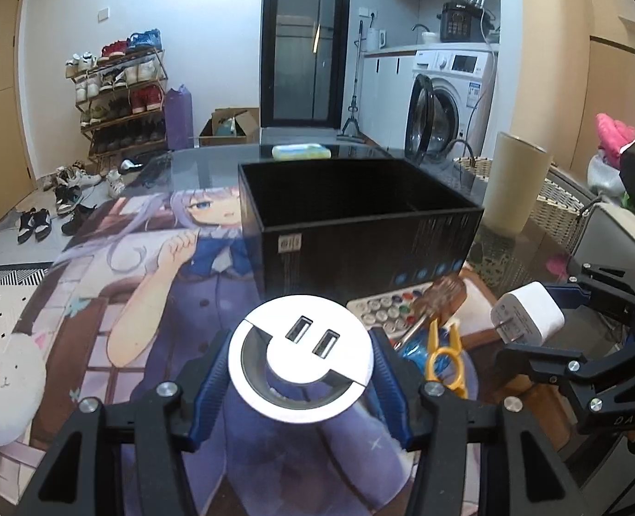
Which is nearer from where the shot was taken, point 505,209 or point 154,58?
point 505,209

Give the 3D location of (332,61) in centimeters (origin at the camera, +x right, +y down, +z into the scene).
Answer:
(16.6, -184.6, 220.2)

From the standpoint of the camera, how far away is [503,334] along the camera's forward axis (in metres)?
0.15

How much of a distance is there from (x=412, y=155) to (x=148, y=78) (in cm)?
165.5

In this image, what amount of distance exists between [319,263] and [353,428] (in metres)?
0.10

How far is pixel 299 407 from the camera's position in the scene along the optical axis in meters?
0.09

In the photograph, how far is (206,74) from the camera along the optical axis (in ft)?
5.04

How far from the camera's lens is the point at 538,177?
0.871 ft

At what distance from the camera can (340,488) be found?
104 millimetres

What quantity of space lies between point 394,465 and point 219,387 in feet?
0.33

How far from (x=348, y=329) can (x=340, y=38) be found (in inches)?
111.70

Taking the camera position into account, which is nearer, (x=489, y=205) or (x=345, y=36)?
(x=489, y=205)

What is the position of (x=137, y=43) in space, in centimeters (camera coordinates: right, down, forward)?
(-107.4, -133.3, 108.7)

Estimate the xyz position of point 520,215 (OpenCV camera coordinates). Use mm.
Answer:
(272, -57, 304)

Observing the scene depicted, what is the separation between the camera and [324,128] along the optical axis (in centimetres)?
256.9

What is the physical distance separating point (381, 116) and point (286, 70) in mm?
1001

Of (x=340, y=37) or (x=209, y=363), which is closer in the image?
(x=209, y=363)

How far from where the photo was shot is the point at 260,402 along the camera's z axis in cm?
9.0

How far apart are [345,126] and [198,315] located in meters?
2.71

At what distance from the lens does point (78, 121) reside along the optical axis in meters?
1.43

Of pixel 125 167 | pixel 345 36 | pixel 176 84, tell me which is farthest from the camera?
pixel 345 36

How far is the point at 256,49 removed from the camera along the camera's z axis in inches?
59.47

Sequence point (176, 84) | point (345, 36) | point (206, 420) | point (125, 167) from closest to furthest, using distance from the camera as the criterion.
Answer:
point (206, 420), point (125, 167), point (176, 84), point (345, 36)
